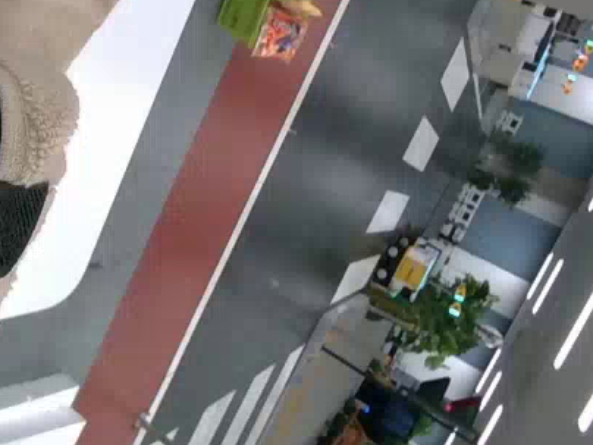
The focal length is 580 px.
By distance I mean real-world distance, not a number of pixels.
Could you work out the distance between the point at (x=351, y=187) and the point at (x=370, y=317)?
~4.58 meters
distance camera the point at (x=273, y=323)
~4.91 meters
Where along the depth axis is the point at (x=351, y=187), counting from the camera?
~5.06 meters
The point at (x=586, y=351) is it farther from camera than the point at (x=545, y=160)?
No
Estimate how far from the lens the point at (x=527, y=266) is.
~13.75 meters
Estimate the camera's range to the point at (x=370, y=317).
~9.23 meters
